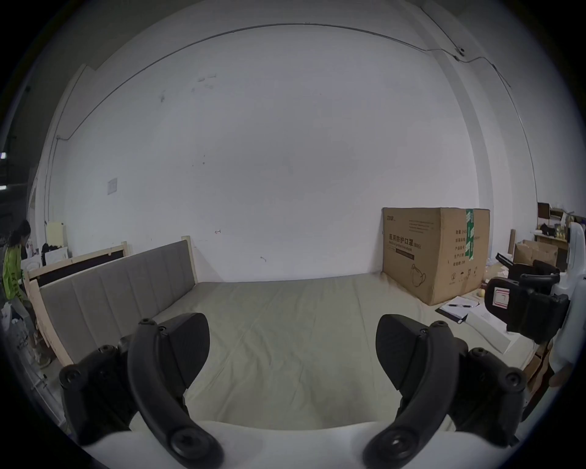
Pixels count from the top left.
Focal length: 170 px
The estimated depth of the surface at (211,365) from the camera is 0.44 m.
The straight-line distance between the surface at (225,233) and the surface at (268,221) is 0.34 m.
The distance from the camera to the surface at (268,221) is 1.22 m.
By my estimate, the surface at (225,233) is 1.23 m from the camera.
The range from the camera to the surface at (283,252) is 1.25 m.
The vector from the surface at (212,207) to the surface at (228,182) has a length of 0.22 m.
The surface at (228,182) is at a depth of 1.19 m.
